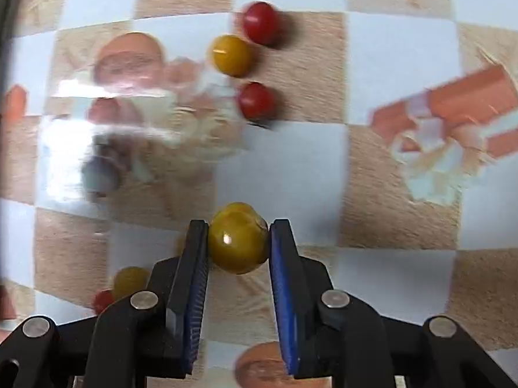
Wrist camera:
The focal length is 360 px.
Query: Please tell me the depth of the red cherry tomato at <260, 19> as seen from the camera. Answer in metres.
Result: 0.176 metres
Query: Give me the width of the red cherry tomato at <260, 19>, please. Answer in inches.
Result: 0.8 inches
